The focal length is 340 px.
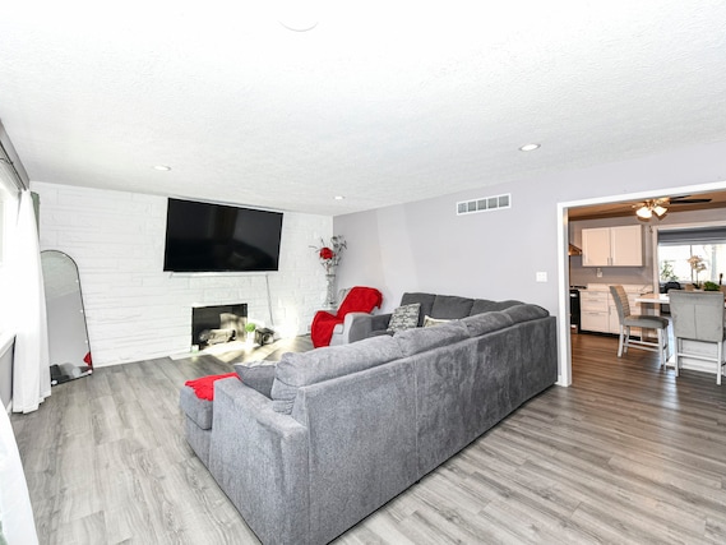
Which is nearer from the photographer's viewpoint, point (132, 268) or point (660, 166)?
point (660, 166)

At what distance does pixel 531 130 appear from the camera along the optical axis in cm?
264

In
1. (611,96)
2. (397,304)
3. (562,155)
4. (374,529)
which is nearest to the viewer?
(374,529)

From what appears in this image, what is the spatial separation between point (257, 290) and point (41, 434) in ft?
11.2

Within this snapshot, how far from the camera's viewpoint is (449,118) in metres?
2.39

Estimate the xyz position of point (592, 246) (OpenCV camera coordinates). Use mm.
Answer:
(4414, -492, 6711)

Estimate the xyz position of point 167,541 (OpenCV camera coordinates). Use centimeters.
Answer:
(-96, 132, 167)

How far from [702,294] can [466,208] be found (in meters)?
2.79

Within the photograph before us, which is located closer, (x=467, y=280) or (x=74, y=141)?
(x=74, y=141)

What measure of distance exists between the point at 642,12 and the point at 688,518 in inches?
96.8

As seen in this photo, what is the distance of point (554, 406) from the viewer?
3276mm

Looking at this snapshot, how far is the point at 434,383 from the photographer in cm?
219

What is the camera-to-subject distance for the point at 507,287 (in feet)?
14.1

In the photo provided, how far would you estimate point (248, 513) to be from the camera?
173cm

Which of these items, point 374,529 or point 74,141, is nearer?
point 374,529

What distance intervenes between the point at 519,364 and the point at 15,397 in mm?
4546

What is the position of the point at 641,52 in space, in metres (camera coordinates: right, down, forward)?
(1.35, -1.07, 1.70)

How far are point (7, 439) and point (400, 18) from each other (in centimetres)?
225

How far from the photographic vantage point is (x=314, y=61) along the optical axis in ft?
5.60

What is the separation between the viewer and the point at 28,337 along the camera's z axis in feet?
10.3

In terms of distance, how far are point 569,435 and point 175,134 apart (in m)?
3.83

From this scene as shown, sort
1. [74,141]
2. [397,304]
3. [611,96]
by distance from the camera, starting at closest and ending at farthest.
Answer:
1. [611,96]
2. [74,141]
3. [397,304]

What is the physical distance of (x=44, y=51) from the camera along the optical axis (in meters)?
1.60
